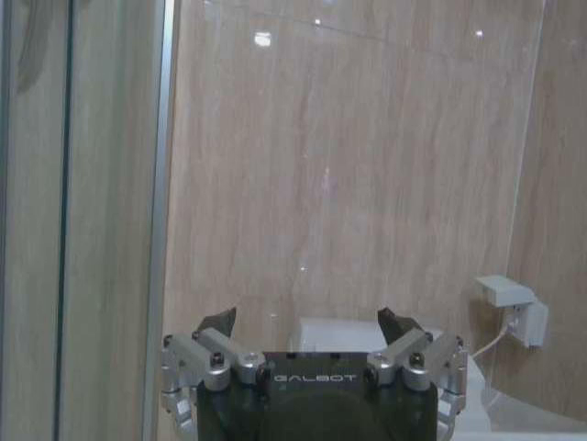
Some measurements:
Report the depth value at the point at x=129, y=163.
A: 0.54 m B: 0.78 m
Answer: B
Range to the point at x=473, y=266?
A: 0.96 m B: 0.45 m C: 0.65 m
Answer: A
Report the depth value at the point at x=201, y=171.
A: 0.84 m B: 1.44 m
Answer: A
